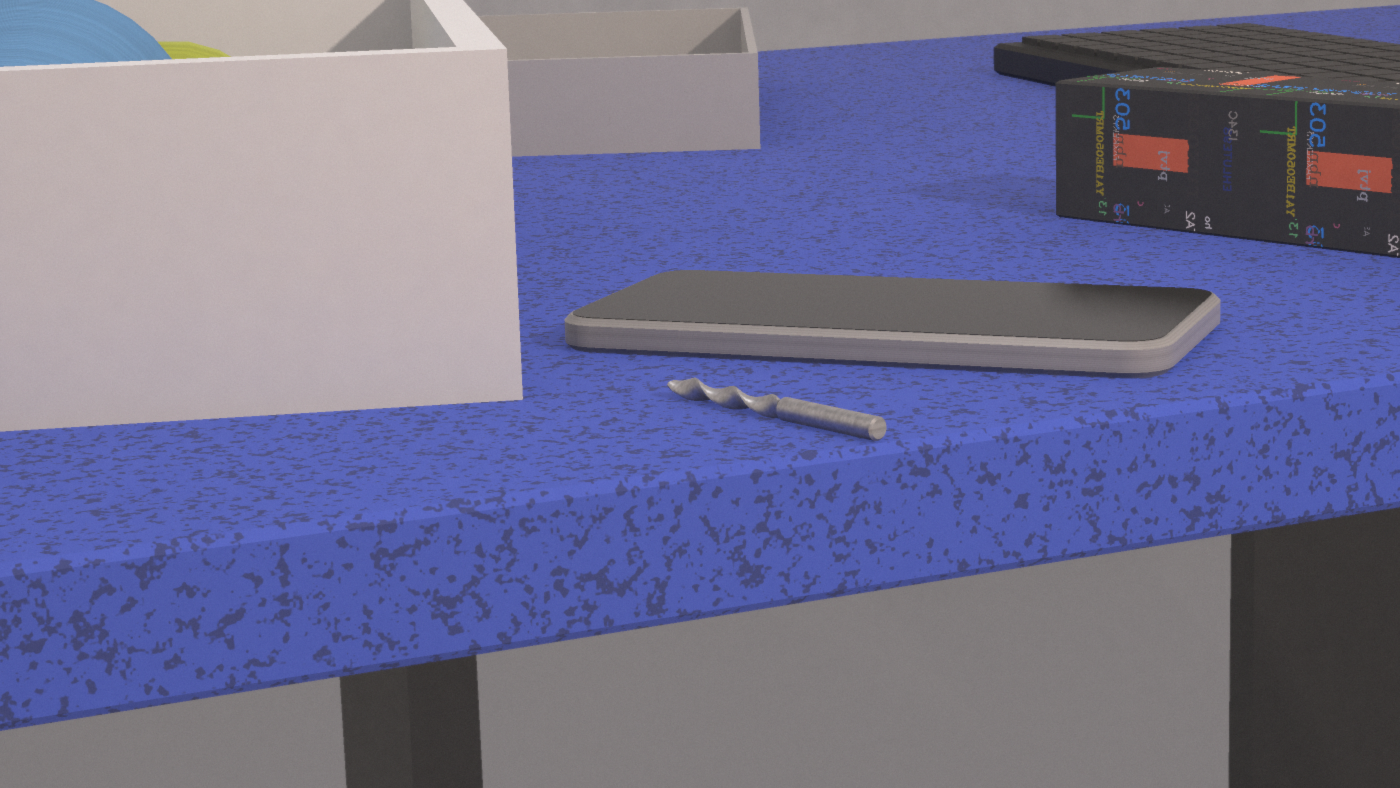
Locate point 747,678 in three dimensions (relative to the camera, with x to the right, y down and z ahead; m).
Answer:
(0.058, 0.346, 3.370)

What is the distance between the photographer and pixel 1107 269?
2.392ft

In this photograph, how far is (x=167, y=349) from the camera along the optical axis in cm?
58.1

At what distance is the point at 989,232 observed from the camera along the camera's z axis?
0.795m

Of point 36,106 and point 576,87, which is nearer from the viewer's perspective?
point 36,106

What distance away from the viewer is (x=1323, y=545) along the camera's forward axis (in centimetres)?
228.4

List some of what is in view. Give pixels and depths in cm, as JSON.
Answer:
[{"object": "phone", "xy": [901, 322], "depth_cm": 62.2}]

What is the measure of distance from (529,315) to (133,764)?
2.555 metres

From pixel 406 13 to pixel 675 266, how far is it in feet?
0.426

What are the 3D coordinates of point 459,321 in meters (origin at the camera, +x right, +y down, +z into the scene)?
(-0.051, -0.015, 0.588)

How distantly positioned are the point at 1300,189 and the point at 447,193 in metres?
0.275

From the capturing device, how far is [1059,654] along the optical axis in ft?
11.234

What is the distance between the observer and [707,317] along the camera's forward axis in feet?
2.085

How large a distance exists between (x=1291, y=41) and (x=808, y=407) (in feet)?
2.155

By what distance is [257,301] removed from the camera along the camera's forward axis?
581 millimetres

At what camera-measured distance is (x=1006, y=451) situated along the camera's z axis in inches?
21.81

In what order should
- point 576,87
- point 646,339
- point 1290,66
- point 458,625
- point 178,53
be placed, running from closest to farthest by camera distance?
1. point 458,625
2. point 646,339
3. point 178,53
4. point 576,87
5. point 1290,66

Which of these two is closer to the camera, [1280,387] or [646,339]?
[1280,387]
